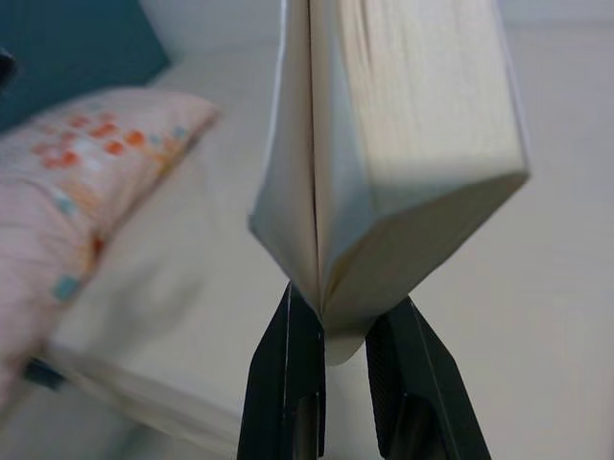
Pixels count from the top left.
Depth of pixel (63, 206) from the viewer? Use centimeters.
I'd say 59.1 cm.
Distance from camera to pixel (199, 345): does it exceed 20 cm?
Yes.
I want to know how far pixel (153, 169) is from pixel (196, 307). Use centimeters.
roughly 33.4 cm
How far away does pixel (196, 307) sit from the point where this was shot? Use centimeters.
49.1 cm or so.
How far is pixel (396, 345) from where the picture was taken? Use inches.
Close to 2.8 in.
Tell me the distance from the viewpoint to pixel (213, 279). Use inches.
Somewhere near 20.3 in.
